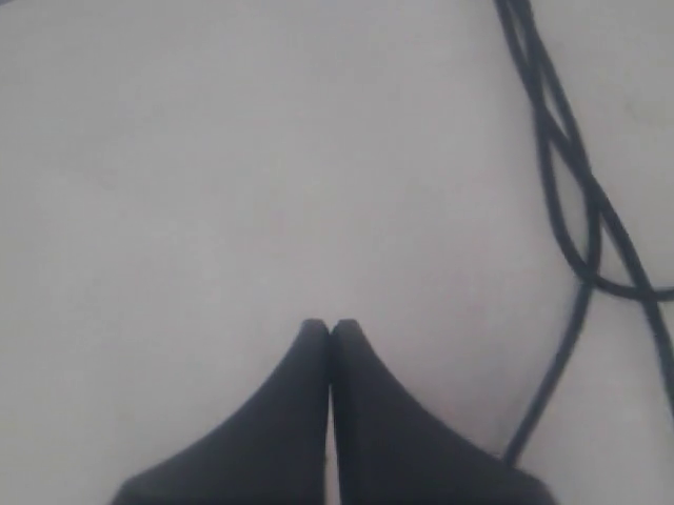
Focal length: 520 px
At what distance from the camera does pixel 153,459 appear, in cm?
Its depth is about 28.7 cm.

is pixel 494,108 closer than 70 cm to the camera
yes

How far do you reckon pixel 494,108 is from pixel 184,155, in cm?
Estimated: 20.7 cm.

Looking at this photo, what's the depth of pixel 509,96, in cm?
About 33.3 cm.

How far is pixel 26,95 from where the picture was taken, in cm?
39.4 cm from the camera.

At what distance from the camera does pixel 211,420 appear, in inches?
Somewhere near 11.4 in.

